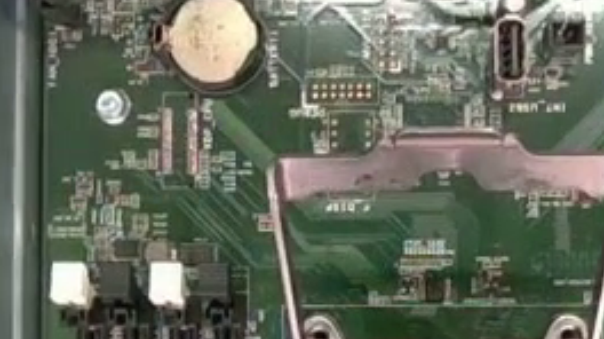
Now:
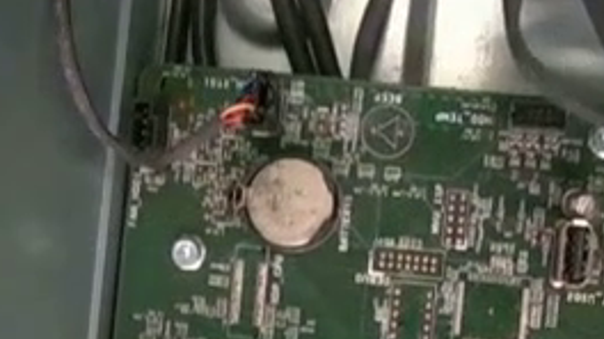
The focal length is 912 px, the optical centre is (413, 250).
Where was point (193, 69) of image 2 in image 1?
out of view
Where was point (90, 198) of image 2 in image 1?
[2, 47]
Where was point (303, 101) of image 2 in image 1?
out of view
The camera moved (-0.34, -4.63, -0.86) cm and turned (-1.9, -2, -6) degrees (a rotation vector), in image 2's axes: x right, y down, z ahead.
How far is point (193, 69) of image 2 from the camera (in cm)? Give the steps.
Match in image 1: out of view, so can't triangulate
Depth by eye ≈ 21.5 cm
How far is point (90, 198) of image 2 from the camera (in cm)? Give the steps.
Match in image 1: (2, 47)
Lens distortion: small
Without the rotation = (2, 47) rotated by (1.9, 2, 6) degrees = (61, -22)
Parallax in y = -22 − 198 = -220 px
Pixels from centre = -22 − 250 = -272 px
Depth = (focal length × move down − pixels from centre × move ahead) ÷ parallax = (912 × (-4.63) − (-272) × (-0.86)) ÷ (-220) = (-4222.56 − 233.92) ÷ (-220) = -4456.48 ÷ (-220) = 20.3 cm
